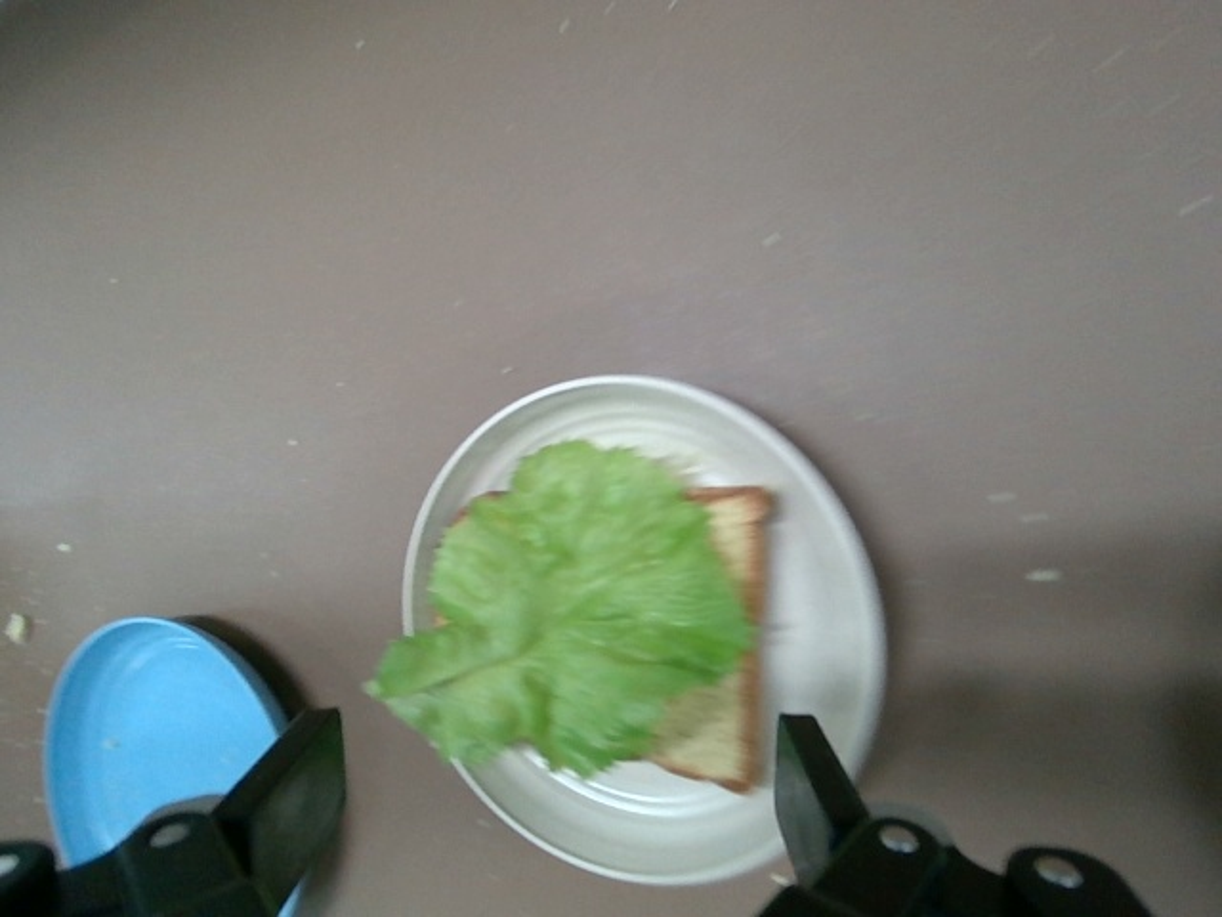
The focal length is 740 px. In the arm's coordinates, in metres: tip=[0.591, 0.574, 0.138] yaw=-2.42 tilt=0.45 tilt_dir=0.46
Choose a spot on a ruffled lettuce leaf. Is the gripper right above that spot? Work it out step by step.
Ruffled lettuce leaf: at (583, 593)
Going straight down, the gripper lands at: (710, 629)
Error right in the image ≈ -0.043 m
Error up in the image ≈ 0.013 m
Image right, in the arm's axes = (cos(yaw), sin(yaw)) = (cos(-2.42), sin(-2.42)) = (-0.751, -0.661)
Image up, in the arm's axes = (-sin(yaw), cos(yaw)) = (0.661, -0.751)
Move = error right * image right + error up * image up = -0.043 * (-0.751, -0.661) + 0.013 * (0.661, -0.751) = (0.041, 0.019) m
New position = tip + move = (0.591, 0.574) + (0.041, 0.019) = (0.632, 0.593) m
Distance to move = sqrt(0.041^2 + 0.019^2) = 0.045 m
Lined up (within 0.02 m)? 0.045 >= 0.02, so no
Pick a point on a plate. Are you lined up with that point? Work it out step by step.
Plate: at (638, 822)
Going straight down, the gripper lands at: (710, 629)
Error right in the image ≈ -0.040 m
Error up in the image ≈ -0.088 m
Image right, in the arm's axes = (cos(yaw), sin(yaw)) = (cos(-2.42), sin(-2.42)) = (-0.751, -0.661)
Image up, in the arm's axes = (-sin(yaw), cos(yaw)) = (0.661, -0.751)
Move = error right * image right + error up * image up = -0.040 * (-0.751, -0.661) + (-0.088) * (0.661, -0.751) = (-0.028, 0.093) m
New position = tip + move = (0.591, 0.574) + (-0.028, 0.093) = (0.563, 0.667) m
Distance to move = sqrt((-0.028)^2 + 0.093^2) = 0.097 m
Lined up (within 0.02 m)? 0.097 >= 0.02, so no
